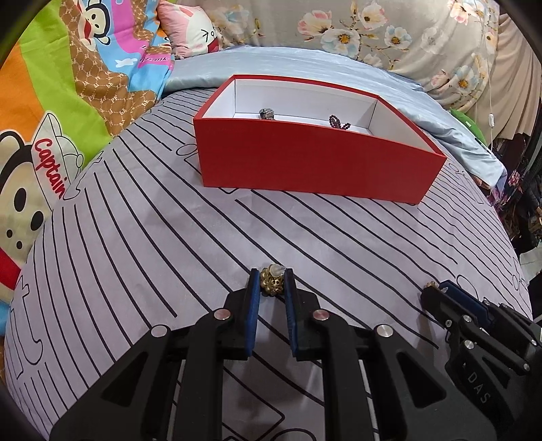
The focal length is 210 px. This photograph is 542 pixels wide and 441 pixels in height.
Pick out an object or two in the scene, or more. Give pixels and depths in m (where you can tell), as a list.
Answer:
- pale blue quilt (305,64): 0.566 m
- gold flower-shaped earring (271,281): 0.122 m
- red box (314,169): 0.162 m
- watch (267,113): 0.255 m
- pink pillow (192,30)

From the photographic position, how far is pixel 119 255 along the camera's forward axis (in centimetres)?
12.6

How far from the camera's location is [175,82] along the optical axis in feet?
1.195

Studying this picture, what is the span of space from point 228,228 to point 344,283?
9.1cm

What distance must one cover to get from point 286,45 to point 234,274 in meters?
1.241

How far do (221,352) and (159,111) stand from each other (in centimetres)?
39.1

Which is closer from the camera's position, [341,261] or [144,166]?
[341,261]

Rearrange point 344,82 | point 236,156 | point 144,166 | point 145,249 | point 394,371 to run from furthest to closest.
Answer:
point 344,82, point 144,166, point 236,156, point 145,249, point 394,371

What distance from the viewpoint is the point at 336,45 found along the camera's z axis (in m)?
0.817

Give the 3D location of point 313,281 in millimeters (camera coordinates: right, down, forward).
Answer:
(28, 40, 130)

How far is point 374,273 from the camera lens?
13.6cm

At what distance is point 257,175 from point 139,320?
0.140 m

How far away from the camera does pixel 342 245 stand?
0.494 ft

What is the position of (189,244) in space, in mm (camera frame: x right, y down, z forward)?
(-58, 17, 140)

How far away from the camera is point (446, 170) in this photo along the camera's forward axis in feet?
0.839

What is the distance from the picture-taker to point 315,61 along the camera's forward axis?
2.210 feet

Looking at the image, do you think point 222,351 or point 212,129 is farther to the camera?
point 212,129

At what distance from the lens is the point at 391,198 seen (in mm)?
185
